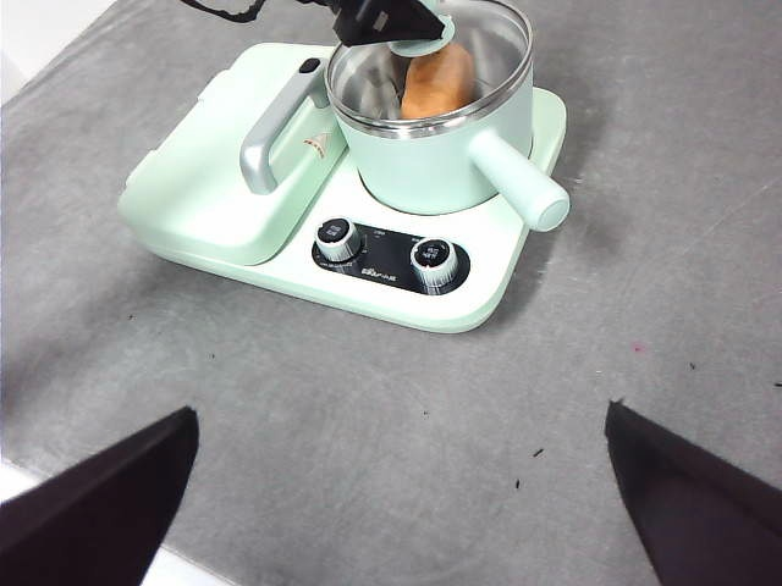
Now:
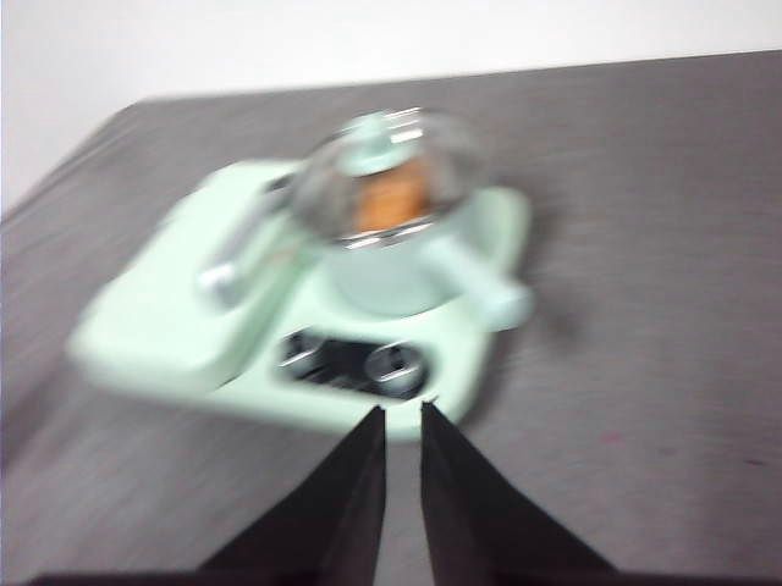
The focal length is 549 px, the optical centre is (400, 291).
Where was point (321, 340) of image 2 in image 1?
[357, 229]
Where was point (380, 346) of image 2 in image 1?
[413, 241]
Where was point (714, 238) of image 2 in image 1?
[766, 160]
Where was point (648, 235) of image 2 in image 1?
[698, 151]
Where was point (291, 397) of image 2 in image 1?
[326, 280]
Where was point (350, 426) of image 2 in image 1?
[378, 316]
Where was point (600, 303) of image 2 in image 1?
[638, 217]
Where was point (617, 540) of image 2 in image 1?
hidden
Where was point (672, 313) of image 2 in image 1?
[711, 232]
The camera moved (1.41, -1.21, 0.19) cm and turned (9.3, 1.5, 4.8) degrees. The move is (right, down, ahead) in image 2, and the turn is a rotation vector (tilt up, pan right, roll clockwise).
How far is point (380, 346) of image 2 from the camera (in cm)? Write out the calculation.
Match in image 1: (413, 241)
Lens distortion: small
Corrected for the turn = (413, 241) rotated by (-9.3, -1.5, -4.8) degrees = (398, 330)
Disparity in x = 398 − 380 = 18 px
Pixels from centre = 398 − 400 = -2 px
Depth = (focal length × move right − pixels from centre × move ahead) / disparity = (549 × 1.41 − (-2) × 0.19) / 18 = (774.09 − (-0.38)) / 18 = 774.47 / 18 = 43.0 cm
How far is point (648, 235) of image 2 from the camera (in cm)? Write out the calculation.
Match in image 1: (698, 151)
Lens distortion: small
Corrected for the turn = (698, 151) rotated by (-9.3, -1.5, -4.8) degrees = (662, 221)
Disparity in x = 662 − 648 = 14 px
Pixels from centre = 662 − 400 = 262 px
Depth = (focal length × move right − pixels from centre × move ahead) / disparity = (549 × 1.41 − 262 × 0.19) / 14 = (774.09 − 49.78) / 14 = 724.31 / 14 = 51.7 cm
